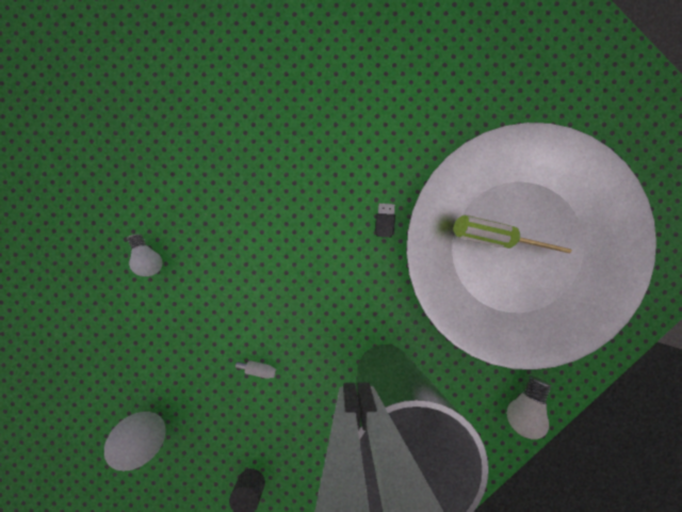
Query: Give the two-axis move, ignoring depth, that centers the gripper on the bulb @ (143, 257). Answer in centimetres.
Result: left 17.6, then up 6.1
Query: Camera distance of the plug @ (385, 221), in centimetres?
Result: 23.7
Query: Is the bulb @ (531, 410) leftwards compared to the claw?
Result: No.
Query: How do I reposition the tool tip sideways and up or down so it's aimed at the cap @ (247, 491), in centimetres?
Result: left 8.7, then down 14.8
